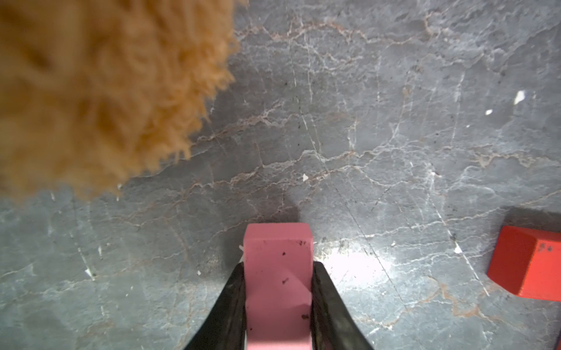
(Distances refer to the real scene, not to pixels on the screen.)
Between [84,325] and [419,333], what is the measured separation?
0.591 ft

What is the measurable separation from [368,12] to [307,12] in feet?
0.09

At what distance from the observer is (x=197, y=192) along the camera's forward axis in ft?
0.30

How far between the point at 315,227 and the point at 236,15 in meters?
0.10

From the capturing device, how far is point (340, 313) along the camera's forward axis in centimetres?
6.5

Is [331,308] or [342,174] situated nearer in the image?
[331,308]

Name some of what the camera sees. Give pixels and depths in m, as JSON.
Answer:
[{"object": "pink block", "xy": [277, 288], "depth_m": 0.080}]

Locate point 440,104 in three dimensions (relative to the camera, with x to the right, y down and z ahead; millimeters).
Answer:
(76, -29, 92)

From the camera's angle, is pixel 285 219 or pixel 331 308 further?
pixel 285 219

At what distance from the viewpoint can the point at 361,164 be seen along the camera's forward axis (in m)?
0.10

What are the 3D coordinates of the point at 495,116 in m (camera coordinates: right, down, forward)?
(0.106, -0.024, 0.095)

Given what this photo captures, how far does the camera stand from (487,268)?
4.23 inches

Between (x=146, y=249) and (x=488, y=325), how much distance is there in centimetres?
19.3

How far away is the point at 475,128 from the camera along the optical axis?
0.10 meters

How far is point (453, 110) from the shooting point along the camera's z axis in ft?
0.31

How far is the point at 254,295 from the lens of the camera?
0.08 meters

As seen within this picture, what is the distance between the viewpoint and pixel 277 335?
0.269 ft
